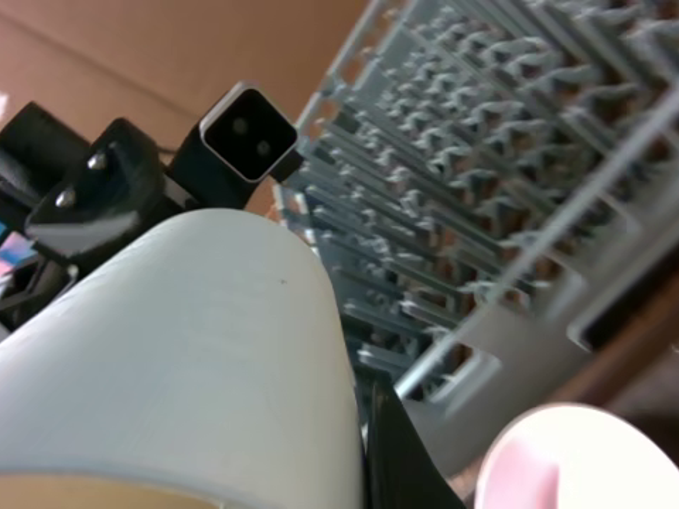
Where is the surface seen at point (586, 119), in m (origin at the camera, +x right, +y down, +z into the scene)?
(0.169, -0.093, 0.308)

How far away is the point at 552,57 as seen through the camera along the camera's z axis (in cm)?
40.1

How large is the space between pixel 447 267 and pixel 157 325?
390 mm

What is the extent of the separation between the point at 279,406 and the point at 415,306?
0.870 feet

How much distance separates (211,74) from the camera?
2.558 ft

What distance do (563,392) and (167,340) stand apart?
0.301 m

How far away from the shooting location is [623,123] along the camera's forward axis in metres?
0.316

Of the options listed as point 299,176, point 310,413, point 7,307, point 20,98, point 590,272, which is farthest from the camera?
point 20,98

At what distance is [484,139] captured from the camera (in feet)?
1.434

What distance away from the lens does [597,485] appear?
256 mm

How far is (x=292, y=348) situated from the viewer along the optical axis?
3.05 inches

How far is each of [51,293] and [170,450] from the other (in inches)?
11.98

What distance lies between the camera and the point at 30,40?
73.8cm

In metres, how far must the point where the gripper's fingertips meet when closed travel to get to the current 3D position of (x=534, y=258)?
0.180

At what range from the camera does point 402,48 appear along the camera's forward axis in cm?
62.1

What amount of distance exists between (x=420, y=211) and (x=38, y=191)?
32.9 cm

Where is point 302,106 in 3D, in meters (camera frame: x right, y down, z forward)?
(-0.067, -0.268, 0.832)

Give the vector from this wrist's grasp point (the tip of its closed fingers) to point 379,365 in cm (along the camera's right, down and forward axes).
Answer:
(2.8, 4.9, 25.1)

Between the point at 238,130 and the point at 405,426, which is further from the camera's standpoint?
the point at 238,130

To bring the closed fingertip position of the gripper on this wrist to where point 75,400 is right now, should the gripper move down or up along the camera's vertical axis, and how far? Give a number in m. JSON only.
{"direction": "up", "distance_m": 0.019}

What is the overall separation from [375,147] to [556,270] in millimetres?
385

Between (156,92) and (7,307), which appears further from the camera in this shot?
(156,92)

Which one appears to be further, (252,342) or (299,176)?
(299,176)

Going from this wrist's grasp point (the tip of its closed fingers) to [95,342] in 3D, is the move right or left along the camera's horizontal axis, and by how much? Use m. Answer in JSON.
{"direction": "left", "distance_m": 0.034}

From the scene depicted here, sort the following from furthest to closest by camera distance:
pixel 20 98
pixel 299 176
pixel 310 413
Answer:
pixel 20 98 → pixel 299 176 → pixel 310 413

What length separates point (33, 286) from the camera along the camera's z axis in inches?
12.06

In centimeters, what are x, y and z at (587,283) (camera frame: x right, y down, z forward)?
(14.1, 1.7, 25.6)
